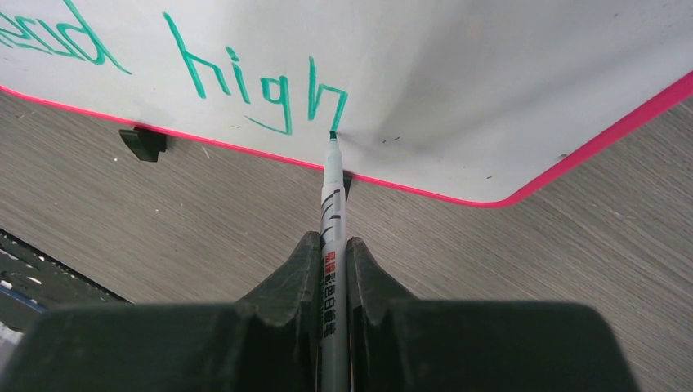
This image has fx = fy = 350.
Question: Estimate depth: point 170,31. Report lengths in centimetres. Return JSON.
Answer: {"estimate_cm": 13.0}

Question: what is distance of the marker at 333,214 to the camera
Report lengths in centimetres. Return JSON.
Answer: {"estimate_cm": 13.3}

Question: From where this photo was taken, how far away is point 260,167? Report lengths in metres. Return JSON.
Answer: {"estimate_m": 0.264}

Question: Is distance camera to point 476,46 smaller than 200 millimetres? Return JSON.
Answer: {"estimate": true}

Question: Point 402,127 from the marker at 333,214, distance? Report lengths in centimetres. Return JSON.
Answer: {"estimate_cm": 5.1}

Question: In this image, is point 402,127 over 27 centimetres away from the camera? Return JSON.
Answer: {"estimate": false}

